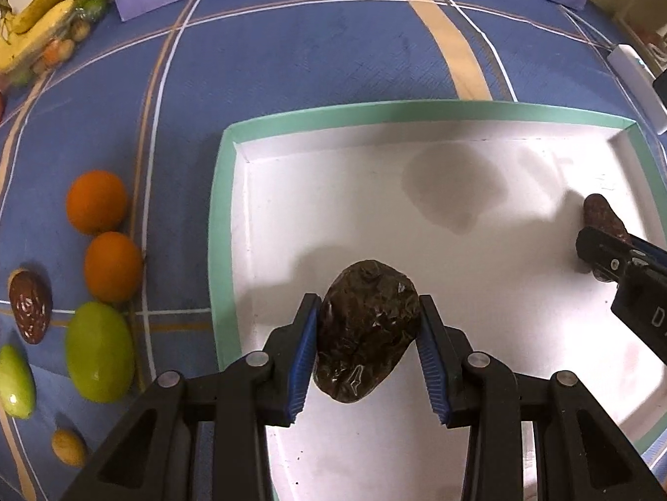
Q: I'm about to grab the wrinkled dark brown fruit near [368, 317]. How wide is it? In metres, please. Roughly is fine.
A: 0.03 metres
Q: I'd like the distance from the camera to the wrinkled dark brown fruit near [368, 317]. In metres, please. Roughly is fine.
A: 0.10 metres
